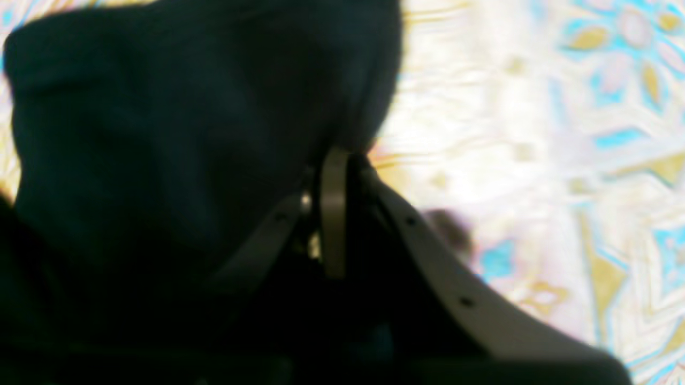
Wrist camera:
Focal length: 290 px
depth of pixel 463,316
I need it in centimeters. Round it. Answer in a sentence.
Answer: Pixel 463,316 is at a depth of 5 cm.
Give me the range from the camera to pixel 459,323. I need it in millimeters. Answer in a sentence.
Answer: Pixel 459,323 has a depth from the camera of 52 mm.
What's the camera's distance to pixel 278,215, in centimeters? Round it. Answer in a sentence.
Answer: In this image, the depth of pixel 278,215 is roughly 9 cm.
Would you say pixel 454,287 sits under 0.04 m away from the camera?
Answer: No.
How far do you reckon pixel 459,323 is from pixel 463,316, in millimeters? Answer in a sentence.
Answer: The Euclidean distance from pixel 459,323 to pixel 463,316 measures 2 mm.
